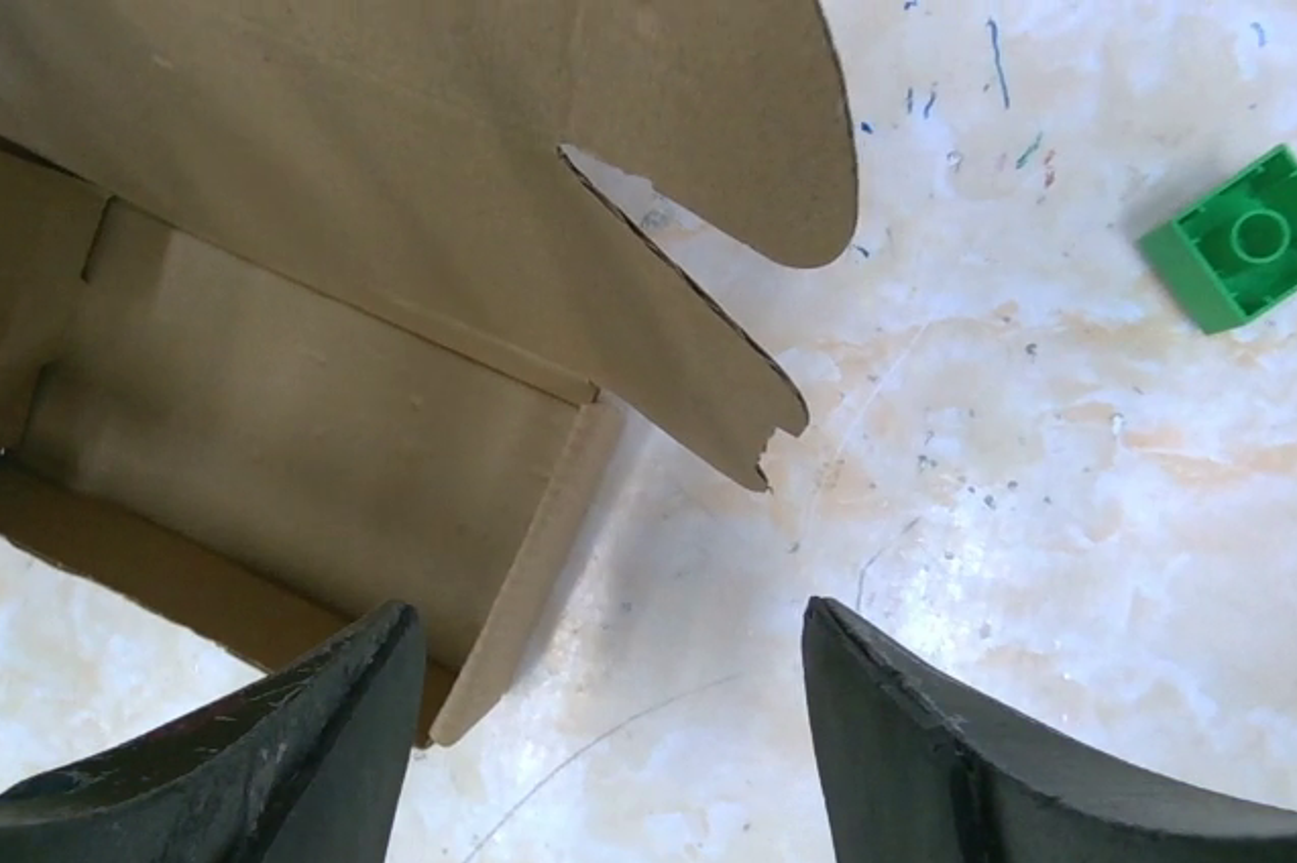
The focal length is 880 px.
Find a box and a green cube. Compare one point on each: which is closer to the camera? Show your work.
Box: at (391, 324), depth ≈ 26.0 cm
Green cube: at (1255, 239), depth ≈ 21.6 cm
Comparison: 21.6 < 26.0
Closer: green cube
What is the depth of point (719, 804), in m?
0.25
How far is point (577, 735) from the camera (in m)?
0.26
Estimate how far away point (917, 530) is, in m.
0.24
